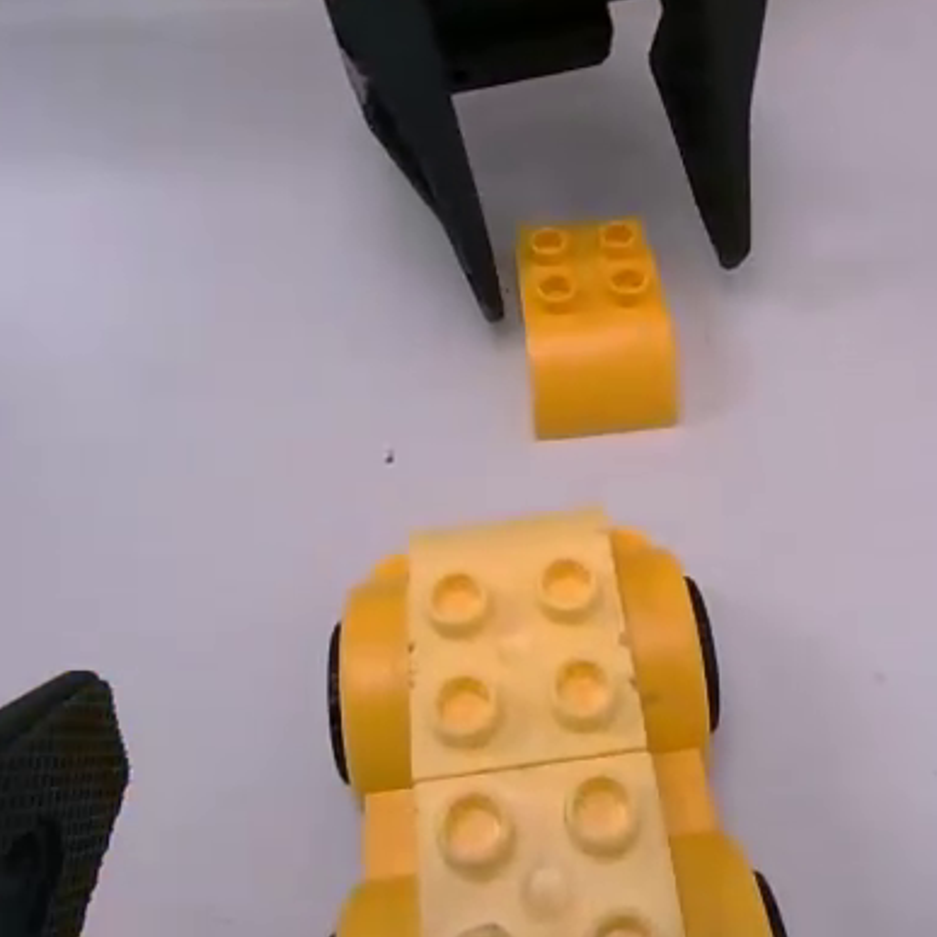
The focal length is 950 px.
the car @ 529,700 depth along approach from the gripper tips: 2.8 cm
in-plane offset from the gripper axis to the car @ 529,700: left 0.6 cm and down 2.5 cm
